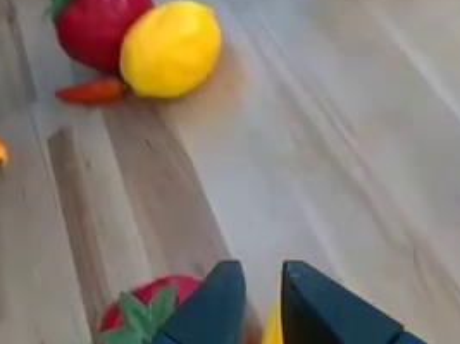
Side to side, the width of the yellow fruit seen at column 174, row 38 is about 60 mm.
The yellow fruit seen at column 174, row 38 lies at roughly 324 mm from the camera.
